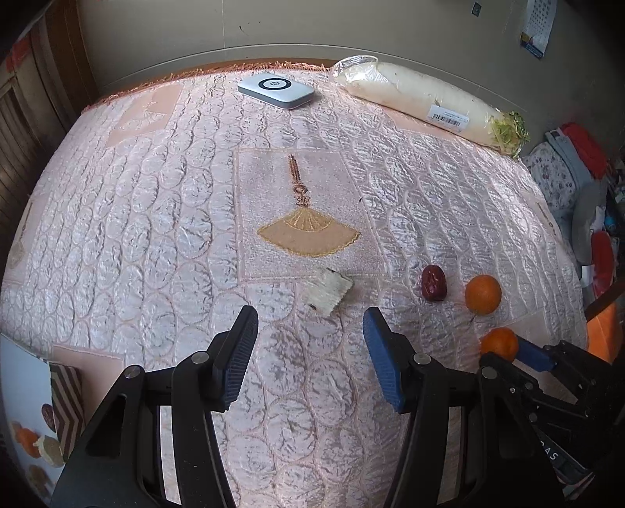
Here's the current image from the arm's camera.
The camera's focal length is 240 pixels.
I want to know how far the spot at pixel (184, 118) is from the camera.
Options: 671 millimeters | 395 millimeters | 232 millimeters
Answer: 232 millimeters
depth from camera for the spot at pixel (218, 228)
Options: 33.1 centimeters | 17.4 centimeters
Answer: 17.4 centimeters
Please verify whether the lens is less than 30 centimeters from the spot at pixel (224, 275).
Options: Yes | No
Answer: Yes
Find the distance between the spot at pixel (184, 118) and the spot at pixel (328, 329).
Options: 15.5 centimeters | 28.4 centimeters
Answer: 28.4 centimeters
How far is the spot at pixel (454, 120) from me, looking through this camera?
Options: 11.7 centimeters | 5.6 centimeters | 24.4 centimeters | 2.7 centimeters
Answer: 24.4 centimeters
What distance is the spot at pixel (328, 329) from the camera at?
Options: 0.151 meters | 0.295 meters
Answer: 0.151 meters
